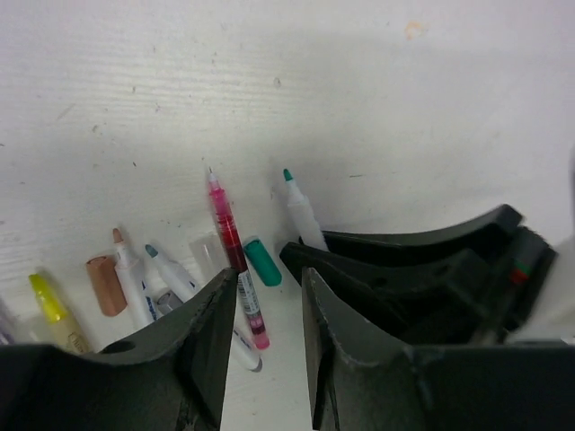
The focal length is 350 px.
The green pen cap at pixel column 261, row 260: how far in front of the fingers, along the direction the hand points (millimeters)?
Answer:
About 44 millimeters, forward only.
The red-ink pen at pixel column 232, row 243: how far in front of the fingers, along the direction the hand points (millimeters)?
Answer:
About 46 millimeters, forward only.
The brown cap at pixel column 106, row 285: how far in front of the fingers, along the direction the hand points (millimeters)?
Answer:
About 14 millimeters, forward only.
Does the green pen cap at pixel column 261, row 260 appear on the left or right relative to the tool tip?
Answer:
Left for the green pen cap at pixel column 261, row 260.
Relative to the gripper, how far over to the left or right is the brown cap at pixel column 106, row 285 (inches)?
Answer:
3.5 inches left or so.
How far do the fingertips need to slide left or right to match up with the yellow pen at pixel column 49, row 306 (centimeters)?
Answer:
Something like 11.3 centimeters left.
